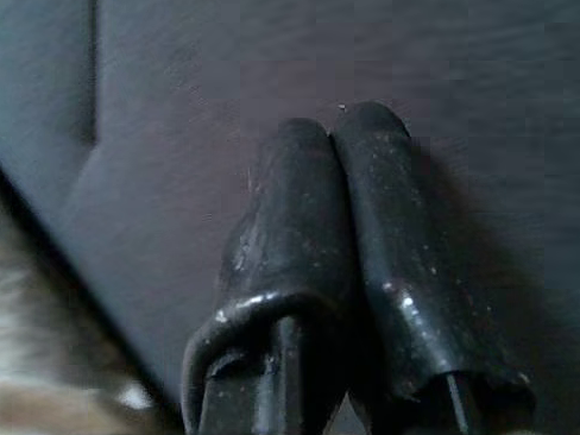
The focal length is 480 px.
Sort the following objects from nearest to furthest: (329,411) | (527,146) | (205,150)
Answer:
(329,411) → (527,146) → (205,150)

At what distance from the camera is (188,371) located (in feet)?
0.20

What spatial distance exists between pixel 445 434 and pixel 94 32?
0.22 m

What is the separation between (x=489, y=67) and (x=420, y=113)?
0.74 inches

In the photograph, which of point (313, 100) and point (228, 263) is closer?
point (228, 263)

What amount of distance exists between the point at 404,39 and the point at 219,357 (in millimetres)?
83

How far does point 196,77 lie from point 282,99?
0.147 ft

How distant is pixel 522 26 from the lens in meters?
0.09

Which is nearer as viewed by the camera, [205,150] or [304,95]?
[304,95]

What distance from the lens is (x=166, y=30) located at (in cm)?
17.5

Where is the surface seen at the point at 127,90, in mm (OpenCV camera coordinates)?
(-73, -57, 214)

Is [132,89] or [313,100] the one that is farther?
[132,89]

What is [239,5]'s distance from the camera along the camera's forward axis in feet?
0.47

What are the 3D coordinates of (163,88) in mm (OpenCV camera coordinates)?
(-51, -52, 192)

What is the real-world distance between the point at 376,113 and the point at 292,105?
4.2cm

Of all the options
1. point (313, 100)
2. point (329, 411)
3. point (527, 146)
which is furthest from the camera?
point (313, 100)

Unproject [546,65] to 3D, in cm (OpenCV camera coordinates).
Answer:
(5.1, -3.0, 9.1)

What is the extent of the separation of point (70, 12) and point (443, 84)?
0.20 metres

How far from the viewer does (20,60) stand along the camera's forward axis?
0.913ft

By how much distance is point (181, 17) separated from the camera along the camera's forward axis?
0.545 ft

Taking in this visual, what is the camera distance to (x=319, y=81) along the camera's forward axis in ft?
0.43

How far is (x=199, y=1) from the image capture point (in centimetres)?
15.5

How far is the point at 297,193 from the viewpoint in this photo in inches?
2.53
